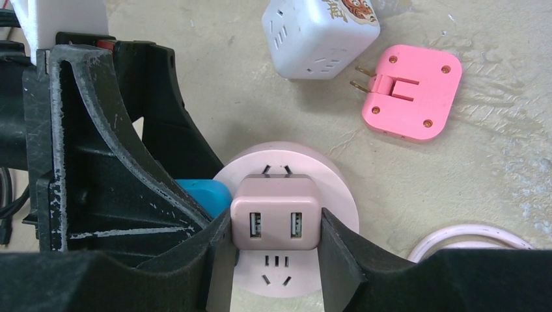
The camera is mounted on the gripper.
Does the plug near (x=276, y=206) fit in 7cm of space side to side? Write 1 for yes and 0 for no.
1
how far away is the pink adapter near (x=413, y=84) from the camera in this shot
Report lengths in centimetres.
19.8cm
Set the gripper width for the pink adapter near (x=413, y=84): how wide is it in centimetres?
5.7cm
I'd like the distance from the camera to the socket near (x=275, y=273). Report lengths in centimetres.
16.9cm
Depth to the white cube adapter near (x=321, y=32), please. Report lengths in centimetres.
16.6cm
